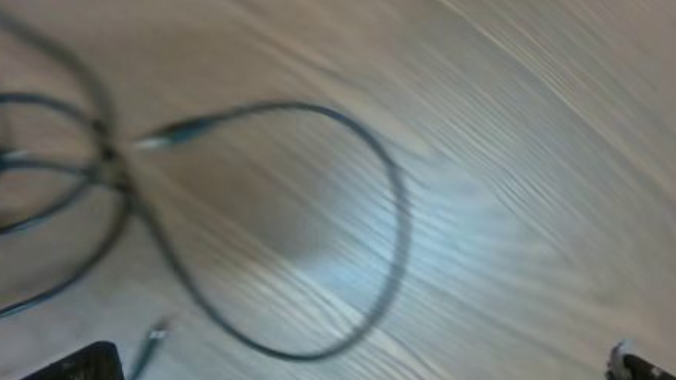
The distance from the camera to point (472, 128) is 13.8 inches.
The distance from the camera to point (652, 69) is 14.4 inches.
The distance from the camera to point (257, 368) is 13.2 inches.
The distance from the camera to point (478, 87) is 13.8 inches.
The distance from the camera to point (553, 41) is 14.0 inches.
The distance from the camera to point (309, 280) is 13.3 inches.
